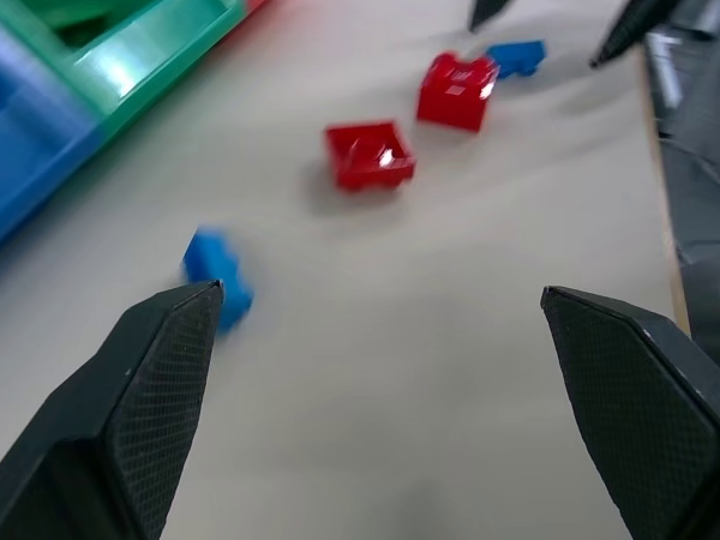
What distance separates the spot at (x=627, y=475) from the camera? Reply in plain English. Estimated at 2.8 inches.
Quick one: depth of the spot at (x=549, y=94)? Reply in plain English. It's about 10.1 inches away.
Is the spot at (x=210, y=28) more remote from the camera than the spot at (x=588, y=403)? Yes.
Does the spot at (x=184, y=357) appear deeper in the image than the spot at (x=445, y=71)? No.
Depth to the spot at (x=630, y=114), please. Reply in plain English. Maybe 9.7 inches.
